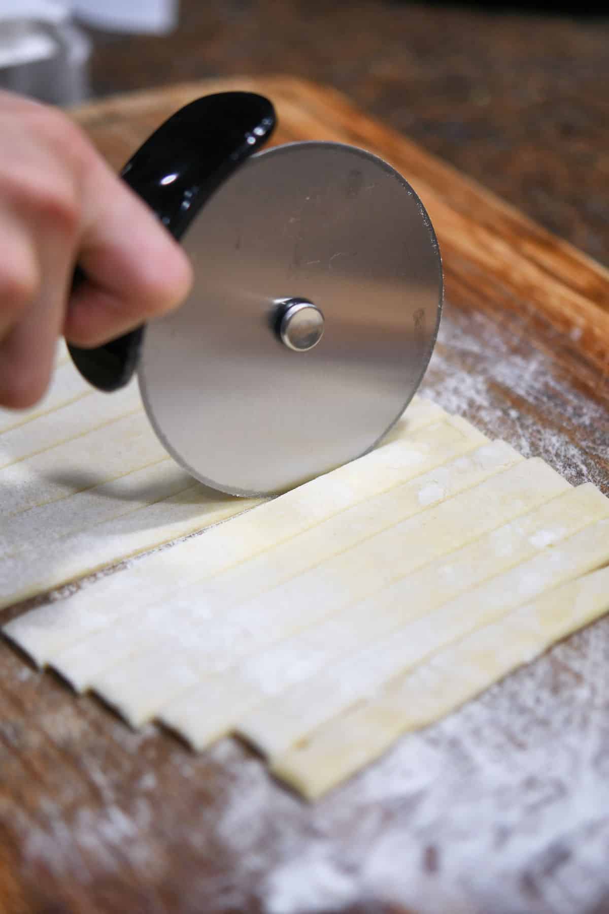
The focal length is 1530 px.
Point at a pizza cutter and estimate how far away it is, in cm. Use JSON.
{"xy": [277, 301], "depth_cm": 38.7}
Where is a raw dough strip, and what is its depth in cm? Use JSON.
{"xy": [317, 590], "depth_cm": 38.1}
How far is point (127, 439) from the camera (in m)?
0.43
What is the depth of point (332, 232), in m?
0.39
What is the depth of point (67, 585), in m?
0.39
